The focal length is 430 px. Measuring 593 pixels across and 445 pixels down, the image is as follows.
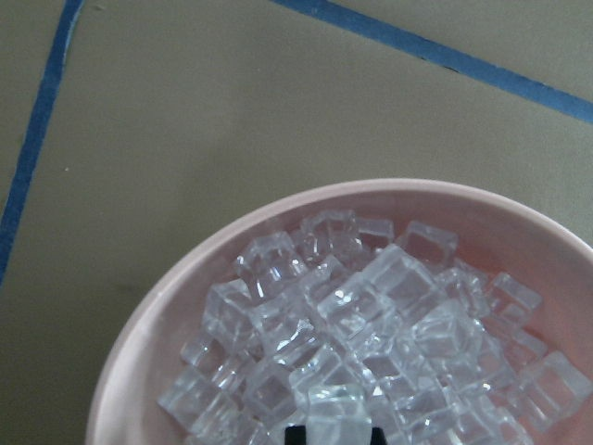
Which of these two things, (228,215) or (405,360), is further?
(228,215)

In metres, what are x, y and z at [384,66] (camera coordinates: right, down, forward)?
(0.045, -0.081, 0.223)

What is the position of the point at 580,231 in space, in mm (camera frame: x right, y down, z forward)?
(156, 6, 236)

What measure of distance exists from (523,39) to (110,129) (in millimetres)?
221

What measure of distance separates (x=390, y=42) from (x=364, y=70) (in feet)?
0.064

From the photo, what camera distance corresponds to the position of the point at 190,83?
8.74 inches

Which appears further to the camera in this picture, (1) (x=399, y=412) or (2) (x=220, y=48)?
(2) (x=220, y=48)

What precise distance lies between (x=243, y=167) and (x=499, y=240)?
0.422ft

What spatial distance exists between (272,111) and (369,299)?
0.114 meters

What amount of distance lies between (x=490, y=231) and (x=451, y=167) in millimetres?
74

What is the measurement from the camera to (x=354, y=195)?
0.443 ft

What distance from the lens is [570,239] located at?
135 mm

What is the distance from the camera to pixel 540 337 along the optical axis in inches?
7.59

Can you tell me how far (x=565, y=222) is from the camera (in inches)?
9.27

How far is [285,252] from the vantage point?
0.180 meters

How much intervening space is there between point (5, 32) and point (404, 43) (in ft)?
0.671

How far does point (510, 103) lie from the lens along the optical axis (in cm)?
22.7

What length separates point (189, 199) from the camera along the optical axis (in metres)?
0.229

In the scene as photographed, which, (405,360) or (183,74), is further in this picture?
(183,74)

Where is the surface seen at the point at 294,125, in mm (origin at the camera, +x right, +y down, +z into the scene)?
(-2, -50, 226)

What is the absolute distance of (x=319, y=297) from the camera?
166 mm
